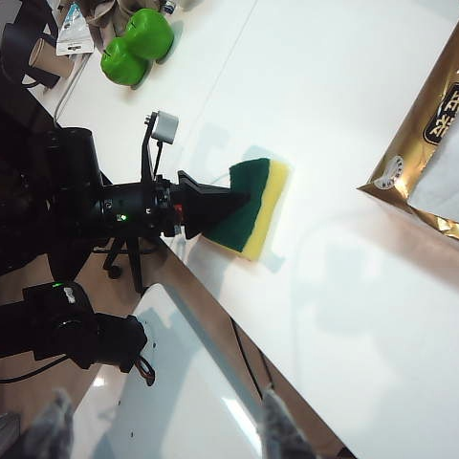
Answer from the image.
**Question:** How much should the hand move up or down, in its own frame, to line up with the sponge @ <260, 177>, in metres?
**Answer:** down: 0.117

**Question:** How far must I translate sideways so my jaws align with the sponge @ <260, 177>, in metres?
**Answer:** right: 0.056

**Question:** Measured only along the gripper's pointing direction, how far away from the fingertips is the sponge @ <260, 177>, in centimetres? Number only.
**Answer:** 36.7

